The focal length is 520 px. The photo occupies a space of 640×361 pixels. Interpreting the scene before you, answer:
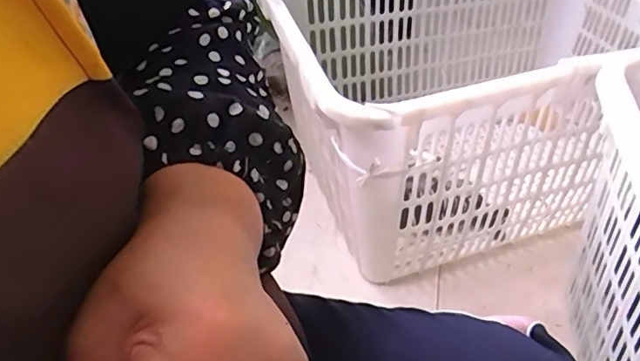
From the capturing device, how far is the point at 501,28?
108.9cm

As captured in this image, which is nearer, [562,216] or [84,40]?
[84,40]

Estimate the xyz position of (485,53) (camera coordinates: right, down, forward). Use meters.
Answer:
(0.366, -0.281, 1.112)

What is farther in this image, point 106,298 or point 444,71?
point 444,71

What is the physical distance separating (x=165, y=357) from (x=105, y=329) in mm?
32

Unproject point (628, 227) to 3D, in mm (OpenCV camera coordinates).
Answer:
(340, 51, 537)

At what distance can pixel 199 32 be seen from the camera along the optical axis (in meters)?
0.321

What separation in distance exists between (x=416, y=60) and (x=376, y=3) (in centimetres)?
15.4

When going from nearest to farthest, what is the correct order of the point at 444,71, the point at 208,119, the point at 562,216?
the point at 208,119, the point at 562,216, the point at 444,71

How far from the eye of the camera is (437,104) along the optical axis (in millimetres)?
555

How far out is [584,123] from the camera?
69.3 centimetres

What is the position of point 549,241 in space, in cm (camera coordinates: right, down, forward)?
(40.4, 10.6, 87.6)

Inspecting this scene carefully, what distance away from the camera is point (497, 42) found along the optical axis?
110.6 cm

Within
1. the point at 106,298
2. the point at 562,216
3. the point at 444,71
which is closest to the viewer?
the point at 106,298

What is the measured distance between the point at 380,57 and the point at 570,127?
43.9 cm

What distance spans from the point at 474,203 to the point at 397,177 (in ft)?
0.547

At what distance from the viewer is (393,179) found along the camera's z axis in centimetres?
64.9

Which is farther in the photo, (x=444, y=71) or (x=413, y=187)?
(x=444, y=71)

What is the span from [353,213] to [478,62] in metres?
0.565

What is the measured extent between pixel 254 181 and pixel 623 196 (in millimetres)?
472

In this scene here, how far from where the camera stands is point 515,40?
1.113m

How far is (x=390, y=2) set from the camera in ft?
3.219

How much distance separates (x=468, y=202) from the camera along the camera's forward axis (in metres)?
0.737
